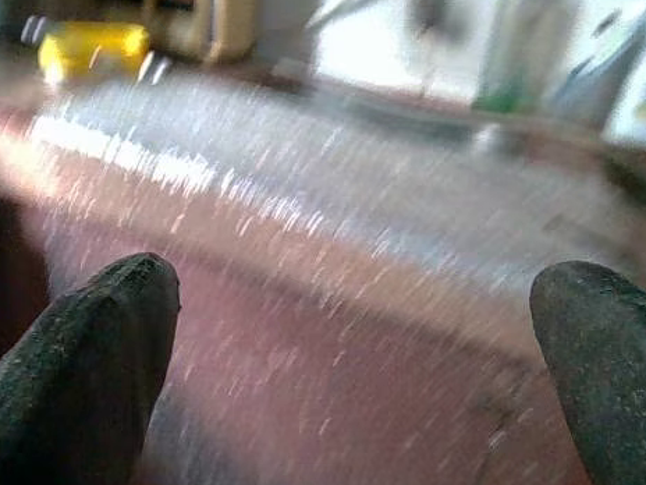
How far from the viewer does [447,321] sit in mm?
395

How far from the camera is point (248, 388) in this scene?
489 mm

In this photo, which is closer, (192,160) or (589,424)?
(589,424)

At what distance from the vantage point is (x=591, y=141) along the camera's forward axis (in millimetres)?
732

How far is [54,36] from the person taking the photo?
0.59 metres

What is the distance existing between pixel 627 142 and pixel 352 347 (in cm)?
53.5

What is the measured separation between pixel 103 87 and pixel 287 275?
0.965 feet

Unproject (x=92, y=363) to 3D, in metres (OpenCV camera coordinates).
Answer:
(-0.028, 0.014, 0.066)

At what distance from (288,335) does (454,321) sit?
0.14 meters

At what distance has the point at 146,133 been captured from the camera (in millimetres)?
467

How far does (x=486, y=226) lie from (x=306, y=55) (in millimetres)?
629

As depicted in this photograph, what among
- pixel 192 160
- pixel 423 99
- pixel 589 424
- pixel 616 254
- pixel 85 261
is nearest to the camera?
pixel 589 424

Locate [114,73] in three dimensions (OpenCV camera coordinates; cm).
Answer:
(-21.7, -17.7, 57.4)

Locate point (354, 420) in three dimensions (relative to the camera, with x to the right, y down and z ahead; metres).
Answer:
(0.026, 0.148, 0.469)

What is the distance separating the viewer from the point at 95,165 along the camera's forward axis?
0.46 metres

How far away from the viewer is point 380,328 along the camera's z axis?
427 millimetres

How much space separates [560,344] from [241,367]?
16.26 inches

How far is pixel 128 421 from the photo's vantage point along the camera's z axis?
77mm

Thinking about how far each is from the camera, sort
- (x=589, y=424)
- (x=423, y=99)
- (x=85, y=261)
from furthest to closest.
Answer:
(x=423, y=99), (x=85, y=261), (x=589, y=424)

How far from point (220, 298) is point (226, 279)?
0.02 m

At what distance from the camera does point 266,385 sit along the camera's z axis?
0.48 meters

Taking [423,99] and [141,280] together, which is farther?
[423,99]
